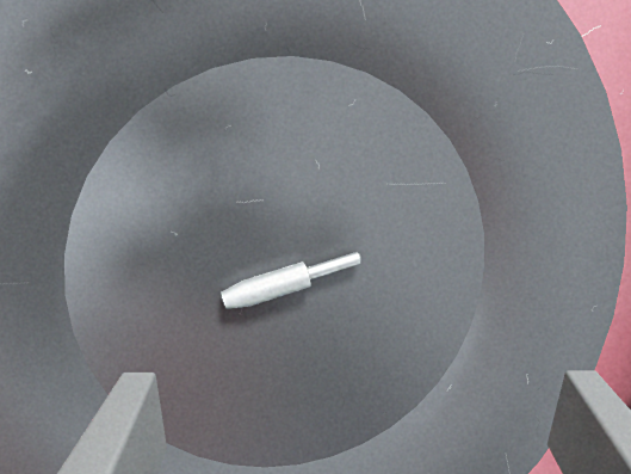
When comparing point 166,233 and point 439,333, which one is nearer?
point 166,233

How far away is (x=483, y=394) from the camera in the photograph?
0.187m

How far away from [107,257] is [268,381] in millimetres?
64

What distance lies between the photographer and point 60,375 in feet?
0.509

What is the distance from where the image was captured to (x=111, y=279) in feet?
0.509

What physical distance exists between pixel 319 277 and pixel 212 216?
0.039 meters

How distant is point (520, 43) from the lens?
0.524 feet

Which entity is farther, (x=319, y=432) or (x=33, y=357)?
(x=319, y=432)

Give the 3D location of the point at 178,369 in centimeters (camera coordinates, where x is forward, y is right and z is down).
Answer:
(16.5, -4.3, 4.2)

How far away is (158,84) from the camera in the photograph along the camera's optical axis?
147mm

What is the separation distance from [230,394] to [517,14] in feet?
0.490

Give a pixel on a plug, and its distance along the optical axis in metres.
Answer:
(283, 281), 0.158 metres

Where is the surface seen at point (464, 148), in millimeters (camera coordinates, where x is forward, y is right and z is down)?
(171, 49, -29)

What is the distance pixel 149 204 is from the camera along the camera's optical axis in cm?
15.3

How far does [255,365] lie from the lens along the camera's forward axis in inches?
6.72

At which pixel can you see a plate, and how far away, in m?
[259, 165], 0.158 m

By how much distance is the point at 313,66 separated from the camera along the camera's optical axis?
6.13 inches

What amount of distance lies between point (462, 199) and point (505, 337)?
0.053m
